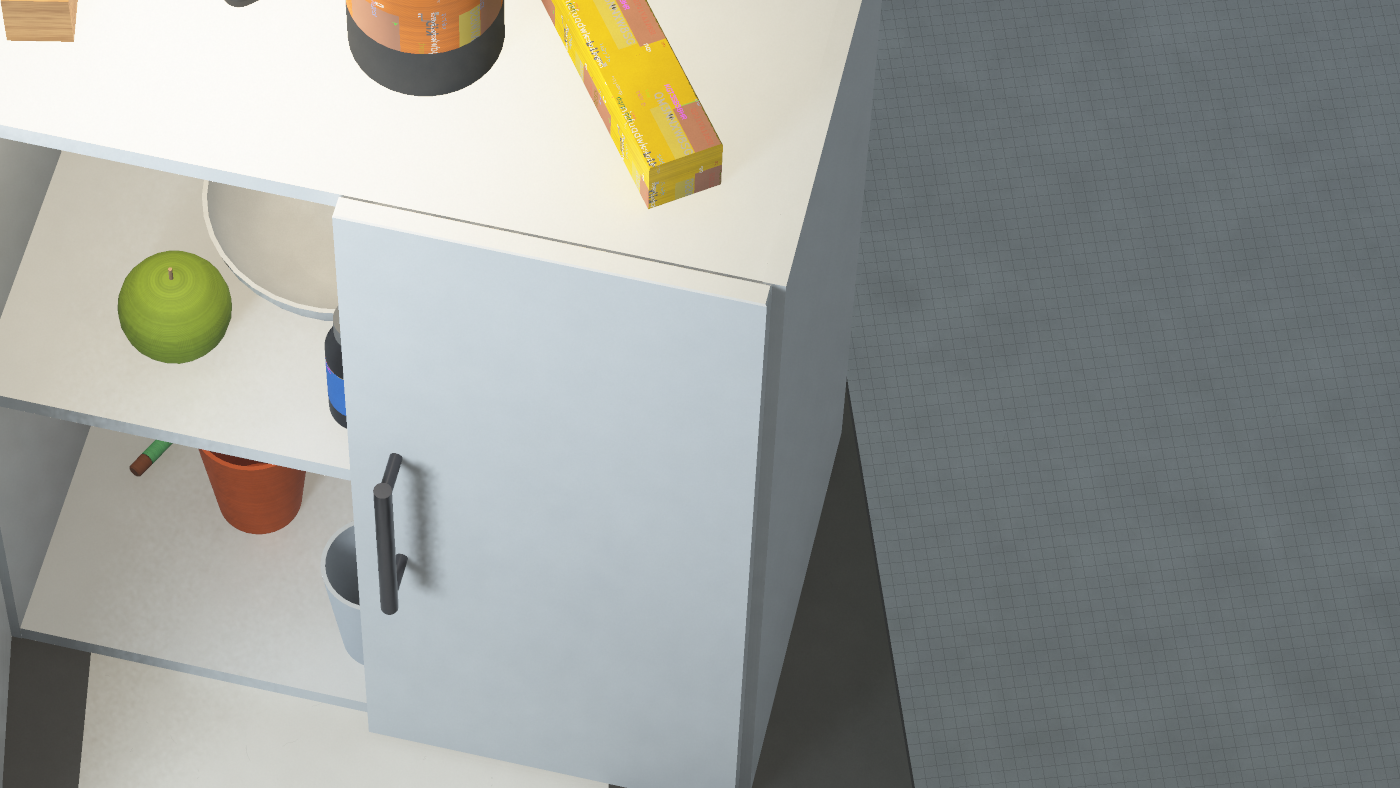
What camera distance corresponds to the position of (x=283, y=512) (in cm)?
320.9

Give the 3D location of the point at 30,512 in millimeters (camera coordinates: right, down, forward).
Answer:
(-433, 77, 3147)

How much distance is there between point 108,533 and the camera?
10.581ft

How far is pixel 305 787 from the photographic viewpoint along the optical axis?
123.74 inches

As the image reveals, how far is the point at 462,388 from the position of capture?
9.105 feet

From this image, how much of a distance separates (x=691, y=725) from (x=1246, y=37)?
5.765 ft

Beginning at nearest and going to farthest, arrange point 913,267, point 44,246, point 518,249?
point 518,249 → point 44,246 → point 913,267

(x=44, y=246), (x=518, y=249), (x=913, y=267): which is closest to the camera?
(x=518, y=249)

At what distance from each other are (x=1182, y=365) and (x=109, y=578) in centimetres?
149.4

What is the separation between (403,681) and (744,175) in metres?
0.557

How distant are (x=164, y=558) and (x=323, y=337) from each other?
317 mm

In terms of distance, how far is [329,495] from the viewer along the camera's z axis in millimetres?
3245

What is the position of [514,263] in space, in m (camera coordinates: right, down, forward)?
(-0.101, -0.071, 2.653)

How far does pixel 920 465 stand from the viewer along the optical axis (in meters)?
4.377

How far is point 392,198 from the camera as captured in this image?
2.662 meters

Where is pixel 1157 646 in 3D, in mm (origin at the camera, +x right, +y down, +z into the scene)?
(403, 222, 4284)

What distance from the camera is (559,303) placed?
2.676m

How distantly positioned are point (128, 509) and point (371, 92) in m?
0.621

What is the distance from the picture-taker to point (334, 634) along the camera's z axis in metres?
3.189

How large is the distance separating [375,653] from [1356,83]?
1.810 metres

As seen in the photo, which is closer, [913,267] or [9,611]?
[9,611]

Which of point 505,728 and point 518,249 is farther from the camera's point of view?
point 505,728

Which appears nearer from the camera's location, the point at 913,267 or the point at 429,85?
the point at 429,85
